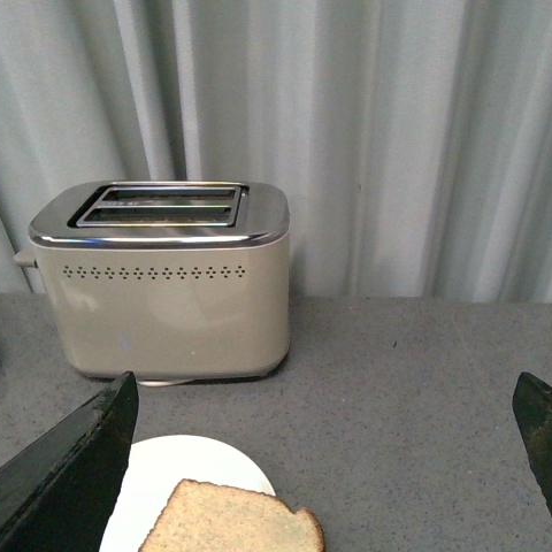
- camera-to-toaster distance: 429 millimeters
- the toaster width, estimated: 236 millimeters
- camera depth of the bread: 340 millimeters
